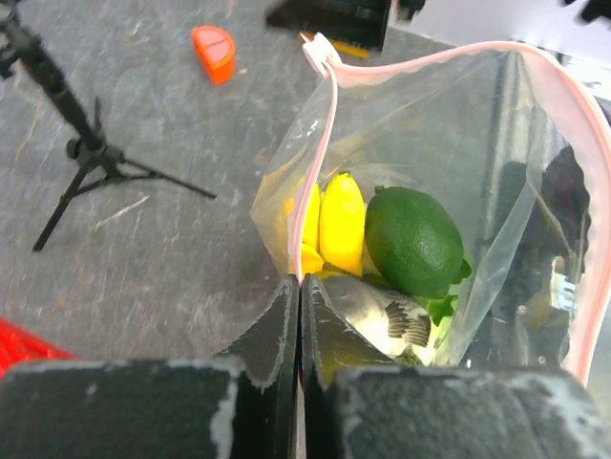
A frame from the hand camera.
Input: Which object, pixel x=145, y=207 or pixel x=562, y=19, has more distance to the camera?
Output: pixel x=562, y=19
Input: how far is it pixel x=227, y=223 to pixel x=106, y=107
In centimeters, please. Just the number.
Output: 20.4
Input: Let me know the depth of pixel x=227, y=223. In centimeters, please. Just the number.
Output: 45.1
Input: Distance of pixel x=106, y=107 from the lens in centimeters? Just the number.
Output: 48.2
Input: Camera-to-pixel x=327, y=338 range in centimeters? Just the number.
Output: 8.7
